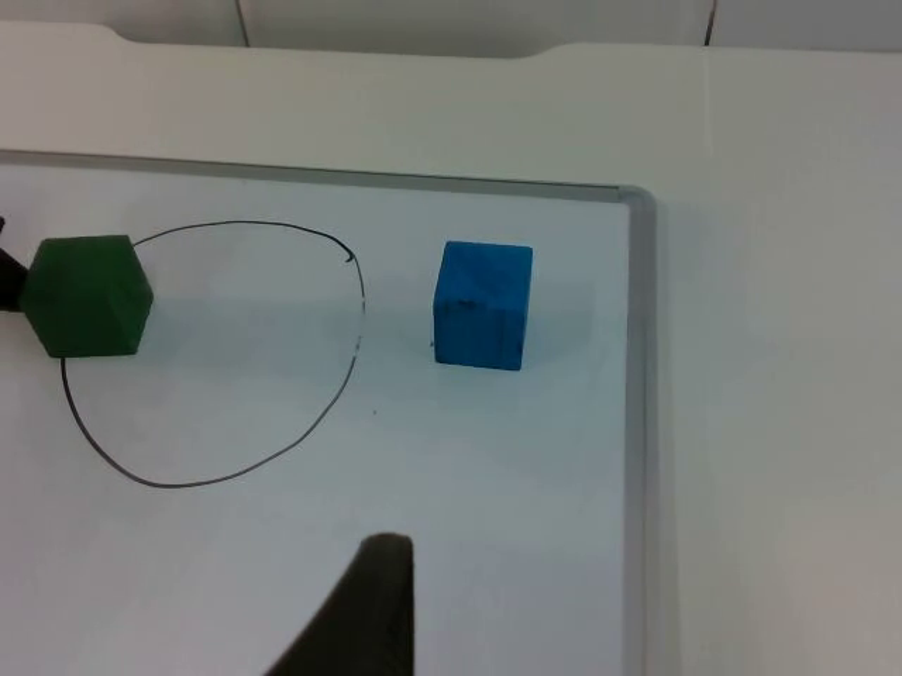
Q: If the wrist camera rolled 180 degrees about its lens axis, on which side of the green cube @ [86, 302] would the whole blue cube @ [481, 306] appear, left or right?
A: left
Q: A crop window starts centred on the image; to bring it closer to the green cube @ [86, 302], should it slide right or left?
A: left
